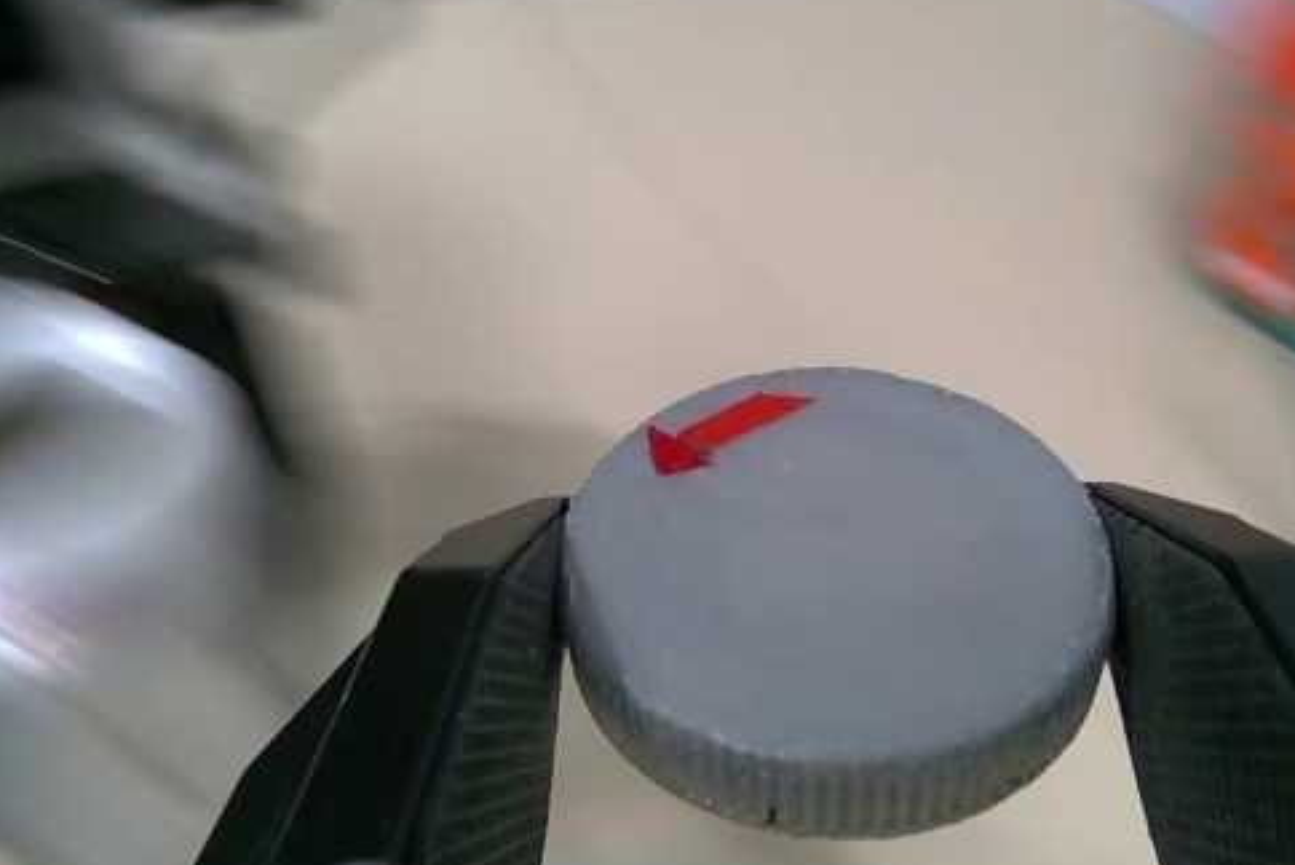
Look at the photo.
Distance of the round grey lid from the lens? 89 millimeters
The round grey lid width? 46 millimeters
